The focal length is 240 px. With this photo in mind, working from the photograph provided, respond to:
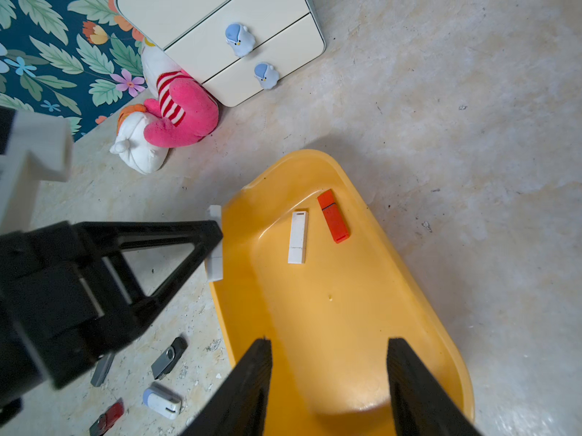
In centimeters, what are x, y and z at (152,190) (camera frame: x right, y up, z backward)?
(-23.4, 4.5, -44.9)

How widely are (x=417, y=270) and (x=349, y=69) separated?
24.6 centimetres

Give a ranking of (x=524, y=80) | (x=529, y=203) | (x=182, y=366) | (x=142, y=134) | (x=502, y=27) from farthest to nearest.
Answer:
(x=142, y=134), (x=182, y=366), (x=502, y=27), (x=524, y=80), (x=529, y=203)

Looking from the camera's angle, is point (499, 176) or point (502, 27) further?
point (502, 27)

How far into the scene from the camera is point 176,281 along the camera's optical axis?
15.7 centimetres

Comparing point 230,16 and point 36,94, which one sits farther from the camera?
point 36,94

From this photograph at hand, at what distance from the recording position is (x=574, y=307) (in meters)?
0.16

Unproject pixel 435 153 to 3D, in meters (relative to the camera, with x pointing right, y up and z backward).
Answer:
(0.148, 0.061, -0.233)

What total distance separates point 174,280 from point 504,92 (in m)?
0.32

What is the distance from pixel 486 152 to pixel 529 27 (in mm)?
133

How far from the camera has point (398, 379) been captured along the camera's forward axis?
79 millimetres

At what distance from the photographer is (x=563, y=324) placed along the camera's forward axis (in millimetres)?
161

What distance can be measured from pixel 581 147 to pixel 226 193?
1.251 feet

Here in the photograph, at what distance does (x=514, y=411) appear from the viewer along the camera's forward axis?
0.17m

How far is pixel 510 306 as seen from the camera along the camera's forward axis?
17.9 cm

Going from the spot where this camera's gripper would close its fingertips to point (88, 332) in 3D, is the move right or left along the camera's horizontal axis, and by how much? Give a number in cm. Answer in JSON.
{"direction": "left", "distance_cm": 10.3}

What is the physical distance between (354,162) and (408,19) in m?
0.18

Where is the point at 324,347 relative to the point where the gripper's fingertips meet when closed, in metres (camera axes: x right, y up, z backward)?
(0.022, -0.070, -0.146)

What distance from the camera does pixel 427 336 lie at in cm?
19.8

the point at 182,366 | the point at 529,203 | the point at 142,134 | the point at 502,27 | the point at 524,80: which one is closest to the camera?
the point at 529,203

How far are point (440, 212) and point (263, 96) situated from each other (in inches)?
11.36

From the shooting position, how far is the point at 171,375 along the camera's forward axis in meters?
0.34

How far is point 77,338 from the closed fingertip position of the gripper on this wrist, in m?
0.10

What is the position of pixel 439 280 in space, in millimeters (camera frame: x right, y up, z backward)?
(135, -53, -207)

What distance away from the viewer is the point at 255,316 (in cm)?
25.8

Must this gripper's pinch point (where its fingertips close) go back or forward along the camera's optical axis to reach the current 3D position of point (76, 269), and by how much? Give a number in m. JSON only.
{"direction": "forward", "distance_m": 0.025}

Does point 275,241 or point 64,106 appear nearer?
point 275,241
